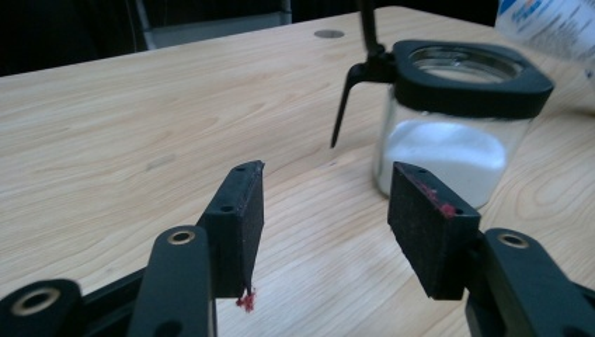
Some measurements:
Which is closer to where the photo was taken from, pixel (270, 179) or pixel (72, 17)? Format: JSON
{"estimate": "pixel (270, 179)"}
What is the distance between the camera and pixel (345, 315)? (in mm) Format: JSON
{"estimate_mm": 139}
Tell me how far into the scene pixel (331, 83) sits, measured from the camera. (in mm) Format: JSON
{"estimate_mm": 337}
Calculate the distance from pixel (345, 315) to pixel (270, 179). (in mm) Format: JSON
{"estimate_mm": 104}
